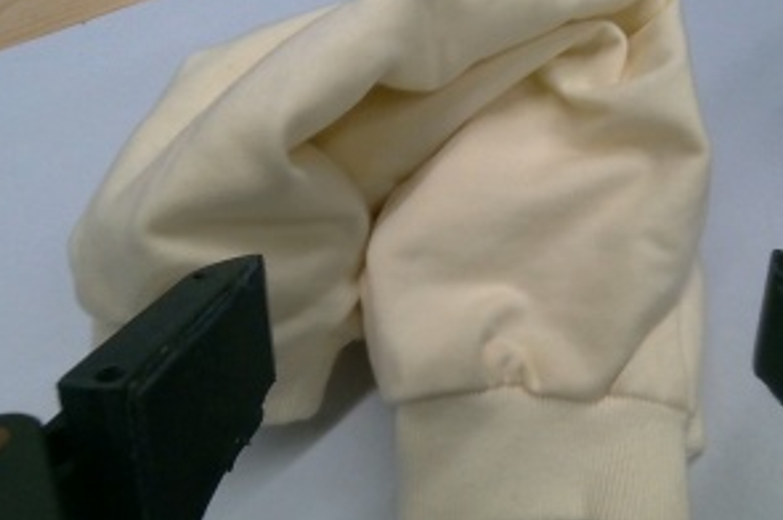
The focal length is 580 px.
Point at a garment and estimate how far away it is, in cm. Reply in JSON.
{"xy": [436, 141], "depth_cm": 17.7}
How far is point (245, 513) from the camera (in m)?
0.173
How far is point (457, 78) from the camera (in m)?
0.172
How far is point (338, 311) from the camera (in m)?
0.163
